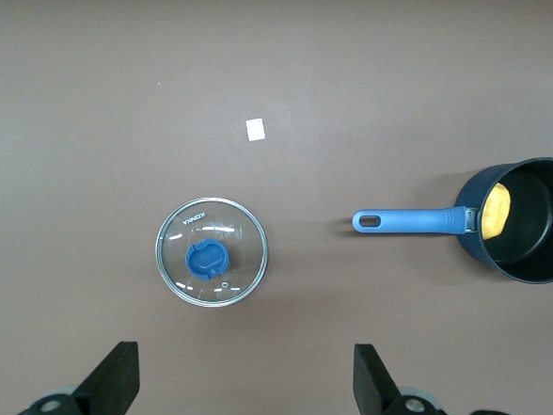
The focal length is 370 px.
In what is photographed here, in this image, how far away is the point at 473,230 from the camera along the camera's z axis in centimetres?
49.4

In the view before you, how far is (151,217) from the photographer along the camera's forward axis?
559mm

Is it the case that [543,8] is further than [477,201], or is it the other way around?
[543,8]

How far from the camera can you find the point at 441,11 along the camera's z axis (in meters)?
0.55

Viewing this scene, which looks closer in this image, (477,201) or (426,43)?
(477,201)

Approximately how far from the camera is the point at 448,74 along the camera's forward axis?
55.3cm

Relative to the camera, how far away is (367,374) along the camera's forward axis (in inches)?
4.94

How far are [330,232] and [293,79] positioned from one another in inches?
9.40

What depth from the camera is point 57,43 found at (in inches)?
21.21

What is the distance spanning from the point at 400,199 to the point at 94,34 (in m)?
0.52

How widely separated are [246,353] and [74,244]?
32.0 centimetres

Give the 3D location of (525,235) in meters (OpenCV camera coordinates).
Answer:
(0.381, 0.043, 0.559)

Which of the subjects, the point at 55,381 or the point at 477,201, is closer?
the point at 477,201

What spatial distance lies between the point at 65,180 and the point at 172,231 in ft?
0.60

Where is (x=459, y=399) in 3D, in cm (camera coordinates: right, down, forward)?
(29.6, 31.1, 58.5)

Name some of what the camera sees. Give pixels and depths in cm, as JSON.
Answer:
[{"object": "lid", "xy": [212, 250], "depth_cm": 51.2}, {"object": "potato", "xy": [497, 211], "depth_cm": 52.2}, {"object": "small white tag", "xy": [255, 128], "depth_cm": 55.3}]

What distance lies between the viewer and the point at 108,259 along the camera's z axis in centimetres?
56.2

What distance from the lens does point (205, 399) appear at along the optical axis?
57.9 cm
